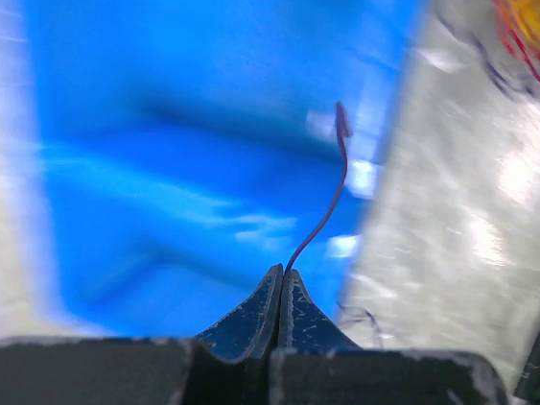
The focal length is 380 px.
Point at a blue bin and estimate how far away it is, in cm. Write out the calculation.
Pixel: (190, 156)
Endpoints: (43, 166), (380, 166)
Size in the image = 380 − 43 = 337 px
Real size ≈ 24.5 cm
Depth = focal length × real size ÷ size in the image = 380 × 24.5 ÷ 337 = 27.6 cm
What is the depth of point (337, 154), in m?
0.320
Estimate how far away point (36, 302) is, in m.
0.579
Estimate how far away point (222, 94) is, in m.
0.336
